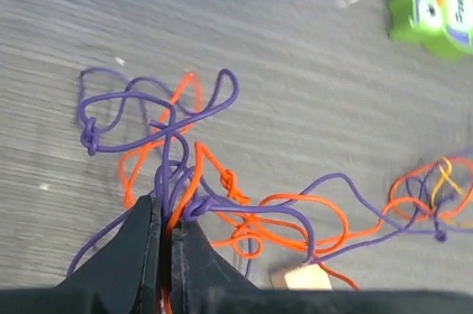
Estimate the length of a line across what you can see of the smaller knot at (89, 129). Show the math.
Physical span ≈ 1.7 cm
Opposite edges: (88, 152), (91, 117)
Span in the image = sqrt((91 - 88)^2 + (152 - 117)^2) = 35 px
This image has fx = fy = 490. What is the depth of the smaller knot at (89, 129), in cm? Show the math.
Distance from the camera = focal length * physical span / span in the image = 490 * 1.7 / 35 = 23.8 cm
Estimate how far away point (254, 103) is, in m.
0.265
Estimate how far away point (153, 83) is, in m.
0.246
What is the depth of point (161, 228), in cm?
12.4
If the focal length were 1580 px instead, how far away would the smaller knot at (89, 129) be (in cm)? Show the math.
Distance from the camera = focal length * physical span / span in the image = 1580 * 1.7 / 35 = 76.7 cm
